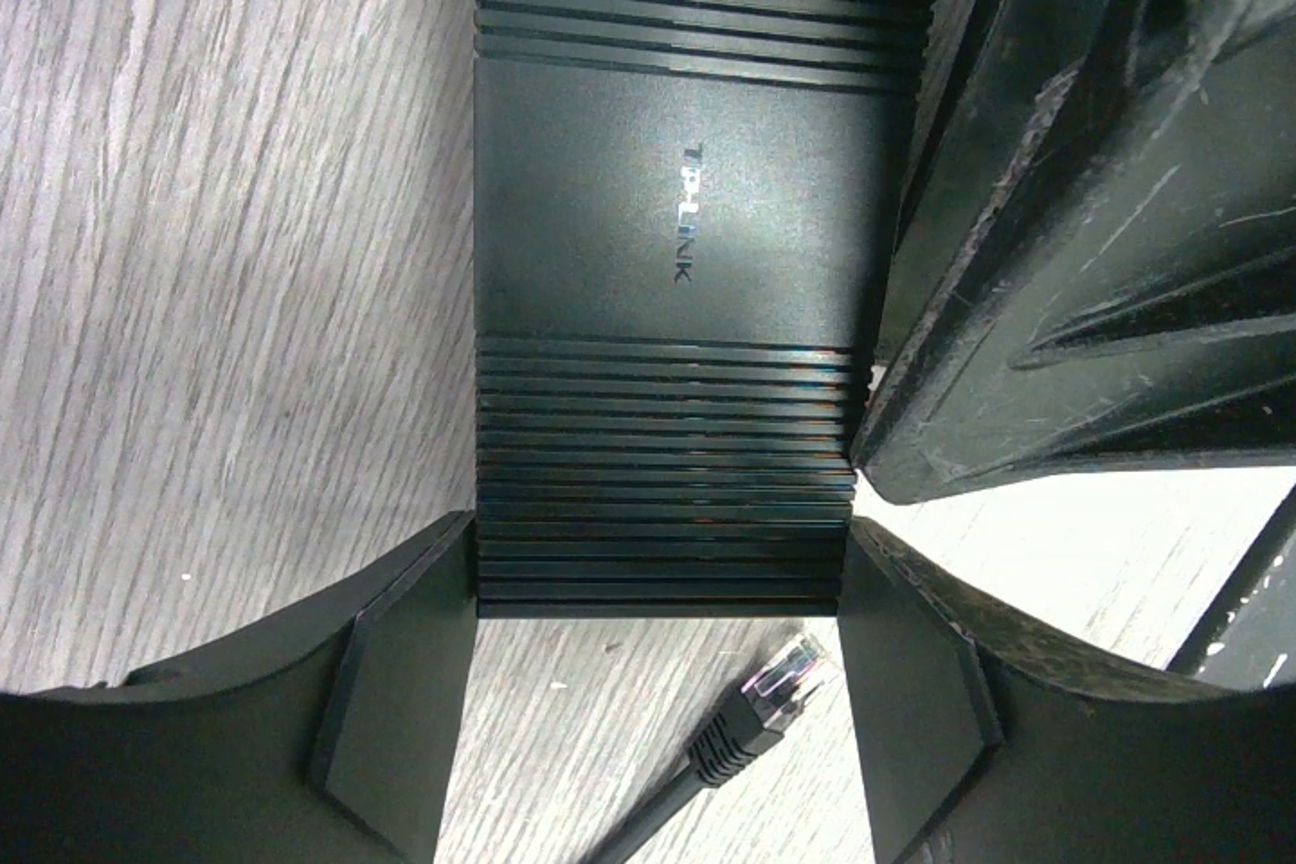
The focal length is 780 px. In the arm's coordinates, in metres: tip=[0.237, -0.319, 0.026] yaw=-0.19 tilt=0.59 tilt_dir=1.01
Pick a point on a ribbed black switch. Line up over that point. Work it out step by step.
Ribbed black switch: at (661, 216)
Spot straight below the gripper: (651, 529)
Offset right in the image ≈ -0.002 m
Offset up in the image ≈ 0.058 m
Image right, in the arm's axes = (cos(yaw), sin(yaw)) = (cos(-0.19), sin(-0.19)) = (0.982, -0.189)
Image up, in the arm's axes = (-sin(yaw), cos(yaw)) = (0.189, 0.982)
Move = offset right · image right + offset up · image up = -0.002 · (0.982, -0.189) + 0.058 · (0.189, 0.982) = (0.009, 0.057) m
New position = tip + move = (0.237, -0.319) + (0.009, 0.057) = (0.246, -0.262) m
Distance to move = √(0.009² + 0.057²) = 0.058 m
Lined up before the move (within 0.02 m)? 0.058 ≥ 0.02, so no
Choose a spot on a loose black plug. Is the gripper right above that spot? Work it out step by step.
Loose black plug: at (782, 681)
Spot straight below the gripper: (651, 529)
Offset right in the image ≈ 0.032 m
Offset up in the image ≈ -0.047 m
Image right, in the arm's axes = (cos(yaw), sin(yaw)) = (cos(-0.19), sin(-0.19)) = (0.982, -0.189)
Image up, in the arm's axes = (-sin(yaw), cos(yaw)) = (0.189, 0.982)
Move = offset right · image right + offset up · image up = 0.032 · (0.982, -0.189) + (-0.047) · (0.189, 0.982) = (0.023, -0.052) m
New position = tip + move = (0.237, -0.319) + (0.023, -0.052) = (0.260, -0.371) m
Distance to move = √(0.023² + (-0.052)²) = 0.057 m
Lined up (within 0.02 m)? 0.057 ≥ 0.02, so no
